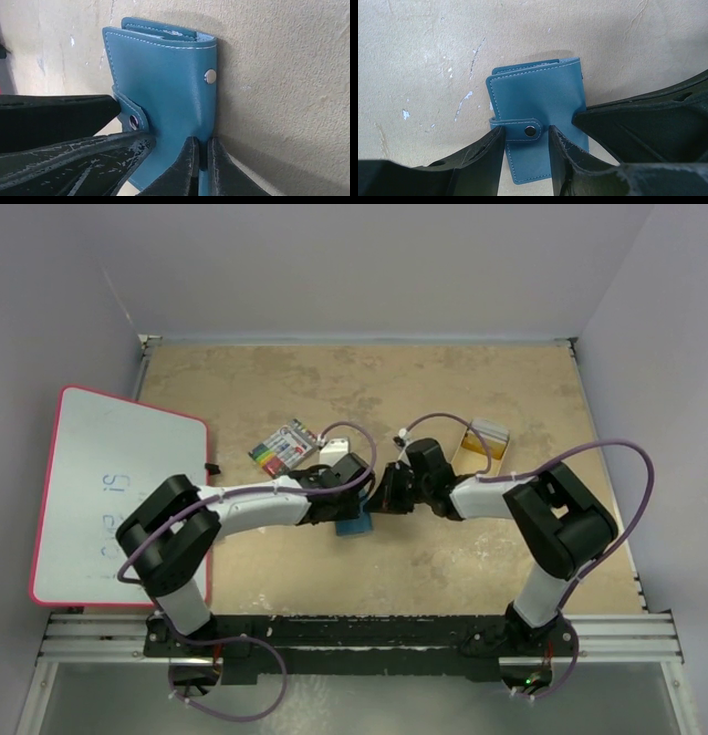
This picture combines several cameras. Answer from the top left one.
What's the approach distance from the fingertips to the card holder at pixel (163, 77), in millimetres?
22 millimetres
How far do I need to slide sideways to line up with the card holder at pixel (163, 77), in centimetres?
Left by 1.9 centimetres
